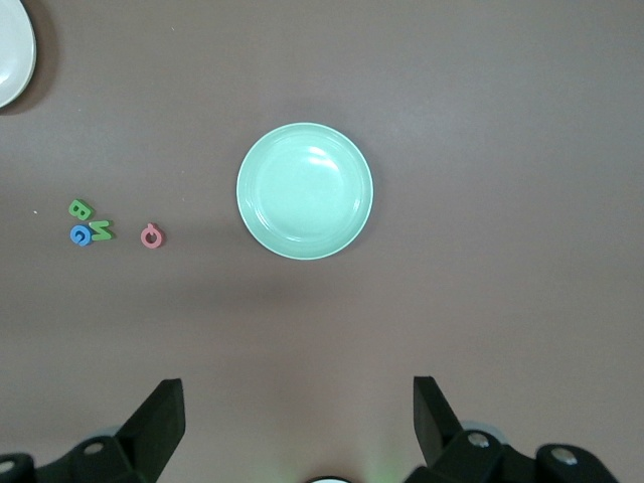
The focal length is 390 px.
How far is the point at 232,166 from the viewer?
58.4cm

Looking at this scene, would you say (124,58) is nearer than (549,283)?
Yes

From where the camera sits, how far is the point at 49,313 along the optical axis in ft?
2.096

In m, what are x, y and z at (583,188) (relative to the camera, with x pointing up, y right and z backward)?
(0.081, 0.387, -0.576)

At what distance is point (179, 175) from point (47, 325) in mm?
345

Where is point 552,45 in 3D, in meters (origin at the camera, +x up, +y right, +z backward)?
(0.277, 0.320, -0.540)

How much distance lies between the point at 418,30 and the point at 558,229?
361 millimetres

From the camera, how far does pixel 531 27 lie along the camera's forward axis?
21.14 inches

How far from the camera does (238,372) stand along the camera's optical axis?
65.0cm

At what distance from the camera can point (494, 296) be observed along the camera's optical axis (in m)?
0.612

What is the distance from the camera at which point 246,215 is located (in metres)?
0.574

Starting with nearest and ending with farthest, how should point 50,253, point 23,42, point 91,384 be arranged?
point 23,42 → point 50,253 → point 91,384

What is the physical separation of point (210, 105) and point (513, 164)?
0.455m

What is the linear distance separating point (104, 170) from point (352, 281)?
0.418 metres

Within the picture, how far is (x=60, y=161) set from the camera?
1.932ft

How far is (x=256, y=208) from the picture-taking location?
23.11 inches

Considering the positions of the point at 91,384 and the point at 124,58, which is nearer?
the point at 124,58
